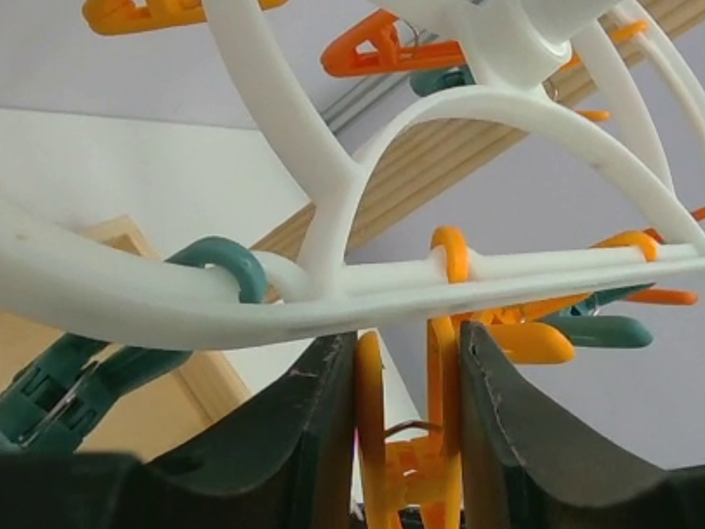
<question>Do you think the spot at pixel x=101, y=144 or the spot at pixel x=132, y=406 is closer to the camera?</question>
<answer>The spot at pixel x=132, y=406.</answer>
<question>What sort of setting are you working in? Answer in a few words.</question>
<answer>Indoors, looking up towards the ceiling</answer>
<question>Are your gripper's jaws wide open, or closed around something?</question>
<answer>My jaws are closed around something orange.</answer>
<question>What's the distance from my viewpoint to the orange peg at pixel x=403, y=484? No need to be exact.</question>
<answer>139 mm.</answer>
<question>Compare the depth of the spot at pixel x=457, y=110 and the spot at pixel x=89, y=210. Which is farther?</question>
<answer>The spot at pixel x=89, y=210.</answer>
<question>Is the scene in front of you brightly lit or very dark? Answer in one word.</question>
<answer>Bright</answer>
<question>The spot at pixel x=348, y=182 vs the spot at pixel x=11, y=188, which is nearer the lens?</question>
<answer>The spot at pixel x=348, y=182.</answer>
